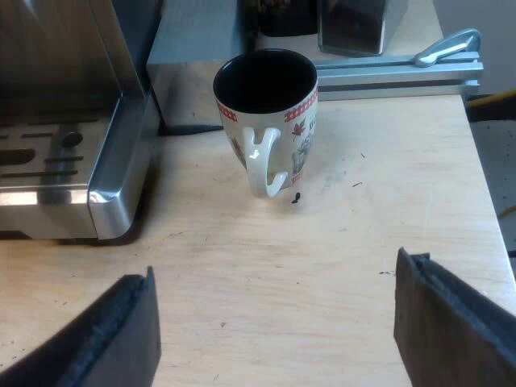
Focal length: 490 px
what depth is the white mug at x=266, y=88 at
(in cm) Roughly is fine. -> 43
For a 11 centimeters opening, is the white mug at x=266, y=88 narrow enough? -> yes
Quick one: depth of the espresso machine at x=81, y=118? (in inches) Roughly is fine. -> 18
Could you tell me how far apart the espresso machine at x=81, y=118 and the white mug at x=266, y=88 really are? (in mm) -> 170
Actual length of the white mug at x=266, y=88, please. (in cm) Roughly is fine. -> 12
